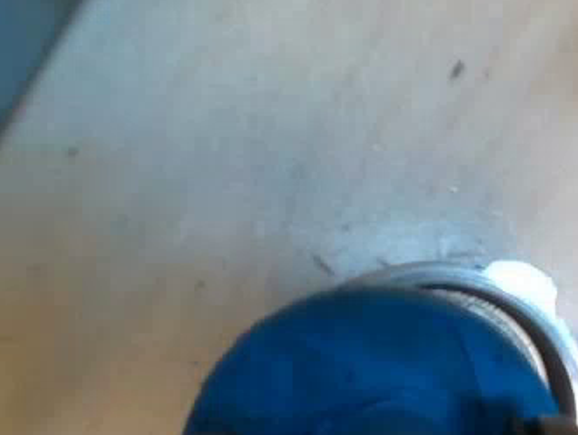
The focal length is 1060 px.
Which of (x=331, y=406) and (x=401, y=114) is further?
(x=401, y=114)

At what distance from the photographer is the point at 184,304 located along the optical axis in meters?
0.24

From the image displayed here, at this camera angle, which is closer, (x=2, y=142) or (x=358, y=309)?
(x=358, y=309)

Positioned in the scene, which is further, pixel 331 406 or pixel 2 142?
pixel 2 142

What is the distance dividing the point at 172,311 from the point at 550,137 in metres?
0.10

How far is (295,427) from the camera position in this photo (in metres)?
0.12

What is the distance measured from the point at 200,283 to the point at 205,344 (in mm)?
14

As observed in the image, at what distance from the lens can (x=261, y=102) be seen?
24.2 centimetres

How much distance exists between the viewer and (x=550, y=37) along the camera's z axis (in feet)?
0.80

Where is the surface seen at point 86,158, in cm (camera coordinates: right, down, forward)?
(-4.5, -1.3, 23.9)

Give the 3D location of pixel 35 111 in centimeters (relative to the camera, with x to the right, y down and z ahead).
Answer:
(-5.5, -2.3, 24.0)

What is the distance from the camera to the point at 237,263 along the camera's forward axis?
23.9cm

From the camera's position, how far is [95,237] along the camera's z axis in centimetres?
23.8

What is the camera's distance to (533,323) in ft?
0.67

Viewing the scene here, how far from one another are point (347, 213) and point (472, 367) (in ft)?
0.38

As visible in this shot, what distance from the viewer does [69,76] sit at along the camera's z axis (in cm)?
24.1

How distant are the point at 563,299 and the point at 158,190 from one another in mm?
95

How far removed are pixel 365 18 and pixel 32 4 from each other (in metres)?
0.07

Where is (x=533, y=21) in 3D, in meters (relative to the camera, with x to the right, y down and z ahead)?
(0.056, -0.045, 0.245)

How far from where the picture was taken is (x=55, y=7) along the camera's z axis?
0.22 metres
